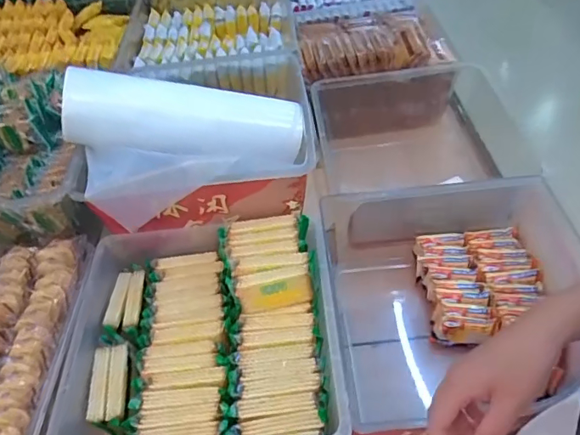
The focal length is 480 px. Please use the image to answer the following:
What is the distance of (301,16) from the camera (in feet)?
3.470

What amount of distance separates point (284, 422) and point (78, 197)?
34.7 centimetres

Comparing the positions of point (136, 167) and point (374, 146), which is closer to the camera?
point (136, 167)

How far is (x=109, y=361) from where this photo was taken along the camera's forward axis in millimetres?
558

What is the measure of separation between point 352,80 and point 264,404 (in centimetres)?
57.7

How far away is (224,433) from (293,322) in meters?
0.146

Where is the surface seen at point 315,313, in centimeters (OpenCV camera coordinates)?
(3.1, 11.7, 58.3)

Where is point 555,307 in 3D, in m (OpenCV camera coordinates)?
(0.207, 0.070, 0.373)

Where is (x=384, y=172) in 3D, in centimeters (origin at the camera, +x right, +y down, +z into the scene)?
(19.1, -9.1, 97.3)

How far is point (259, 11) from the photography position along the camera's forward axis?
95.5cm

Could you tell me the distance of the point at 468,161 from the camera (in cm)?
96.6

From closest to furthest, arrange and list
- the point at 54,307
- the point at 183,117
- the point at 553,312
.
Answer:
the point at 553,312
the point at 54,307
the point at 183,117

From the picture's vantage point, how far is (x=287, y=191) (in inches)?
23.60

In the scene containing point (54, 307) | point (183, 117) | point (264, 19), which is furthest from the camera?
point (264, 19)

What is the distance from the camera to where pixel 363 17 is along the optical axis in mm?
1062

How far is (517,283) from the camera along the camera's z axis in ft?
2.149

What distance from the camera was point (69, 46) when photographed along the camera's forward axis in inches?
30.97

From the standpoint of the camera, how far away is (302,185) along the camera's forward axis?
595mm

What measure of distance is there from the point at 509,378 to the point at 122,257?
0.490 m

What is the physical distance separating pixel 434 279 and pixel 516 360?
30.0cm

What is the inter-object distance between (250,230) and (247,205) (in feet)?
0.108

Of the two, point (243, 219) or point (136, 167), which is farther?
point (243, 219)

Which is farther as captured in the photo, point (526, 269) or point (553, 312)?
point (526, 269)
